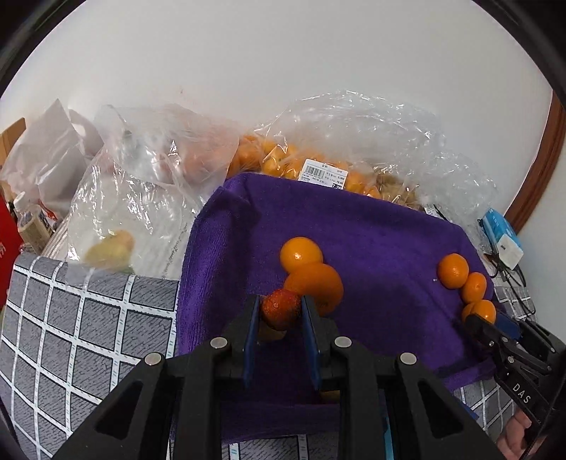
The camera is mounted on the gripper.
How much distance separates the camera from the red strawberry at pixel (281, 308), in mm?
About 107 millimeters
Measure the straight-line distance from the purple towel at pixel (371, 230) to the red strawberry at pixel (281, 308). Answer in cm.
About 17 centimeters
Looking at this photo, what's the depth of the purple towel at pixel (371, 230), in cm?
About 23 centimeters
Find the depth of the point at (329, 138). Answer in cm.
About 27 centimeters
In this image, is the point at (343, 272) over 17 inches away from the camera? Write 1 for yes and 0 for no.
0
